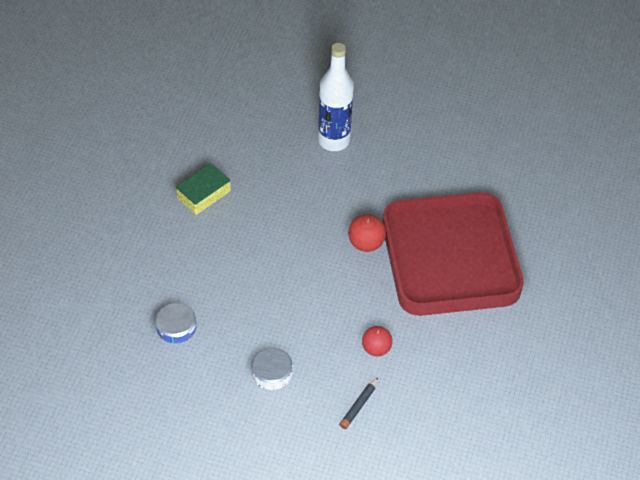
Operator: Estimate how far the marker near (x=358, y=404) lies from the bottle near (x=335, y=103) in the physical scene.
[a] 0.44 metres [b] 0.71 metres [c] 1.86 metres [d] 1.15 metres
Robot: [b]
Operator: Could you estimate how far the can near (x=176, y=323) is from the camera?
[a] 7.21 metres [b] 4.46 metres [c] 1.71 metres [d] 2.76 metres
Robot: [d]
Operator: Guess how far the marker near (x=358, y=404) is from the lens.
[a] 0.61 metres [b] 1.00 metres [c] 2.68 metres [d] 1.63 metres
Robot: [c]
Operator: How far off is the bottle near (x=335, y=103) from whoever took this picture?
[a] 1.66 metres [b] 2.97 metres [c] 9.49 metres [d] 5.31 metres
Robot: [b]
Operator: In terms of distance from the camera, does the point at (x=476, y=145) exceed the point at (x=400, y=433)?
[a] No [b] Yes
Robot: [b]
Operator: In this photo, does the point at (x=352, y=242) lie less than 1.7 metres from the point the shot was taken from?
[a] Yes [b] No
Robot: [b]
Operator: Find the distance between the point at (x=545, y=437) and the camera.
[a] 18.09 metres [b] 9.55 metres [c] 5.04 metres [d] 2.66 metres
Robot: [d]
